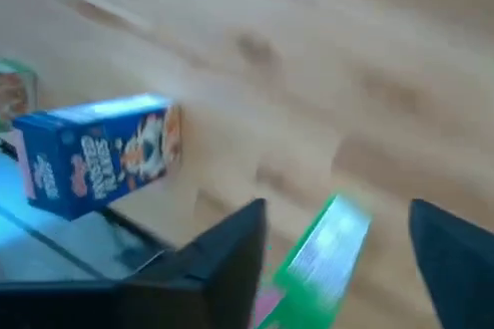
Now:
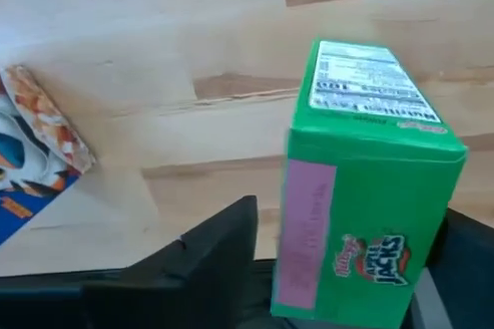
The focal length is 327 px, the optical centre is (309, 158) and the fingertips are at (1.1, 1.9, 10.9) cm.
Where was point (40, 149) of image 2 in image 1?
[159, 155]
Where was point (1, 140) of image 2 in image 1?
[147, 145]
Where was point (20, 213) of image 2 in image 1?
[131, 186]
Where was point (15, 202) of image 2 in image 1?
[133, 180]
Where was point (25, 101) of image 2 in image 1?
[168, 126]
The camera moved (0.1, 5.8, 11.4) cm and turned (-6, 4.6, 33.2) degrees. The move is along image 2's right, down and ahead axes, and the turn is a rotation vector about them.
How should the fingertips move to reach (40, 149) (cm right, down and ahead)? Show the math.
In image 1: (159, 155)
Lens distortion: small
Corrected for the turn = (159, 155) rotated by (6, -4.6, -33.2) degrees = (143, 215)
Shift in x = 143 - 40 = 103 px
Pixels from centre = 143 - 309 = -166 px
Depth = (focal length * move right - pixels from centre * move ahead) / shift = (327 * 0.1 - (-166) * 11.4) / 103 = (32.7 - (-1892.4)) / 103 = 1925.1 / 103 = 18.7 cm
Right of the camera: about -15.7 cm
Down from the camera: about -0.5 cm
Offset = (right, down, depth) - fingertips = (-15.7, -0.5, 18.7) - (1.1, 1.9, 10.9) = (-16.8, -2.4, 7.8) cm
Between the fingers? no
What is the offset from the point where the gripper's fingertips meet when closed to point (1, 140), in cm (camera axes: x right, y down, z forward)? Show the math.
In image 1: (147, 145)
Lens distortion: small
Corrected for the turn = (147, 145) rotated by (6, -4.6, -33.2) degrees = (126, 213)
Shift in x = 126 - 1 = 125 px
Pixels from centre = 126 - 309 = -183 px
Depth = (focal length * move right - pixels from centre * move ahead) / shift = (327 * 0.1 - (-183) * 11.4) / 125 = (32.7 - (-2086.2)) / 125 = 2118.9 / 125 = 17.0 cm
Right of the camera: about -16.3 cm
Down from the camera: about -0.9 cm
Offset = (right, down, depth) - fingertips = (-16.3, -0.9, 17.0) - (1.1, 1.9, 10.9) = (-17.4, -2.8, 6.1) cm
Between the fingers? no
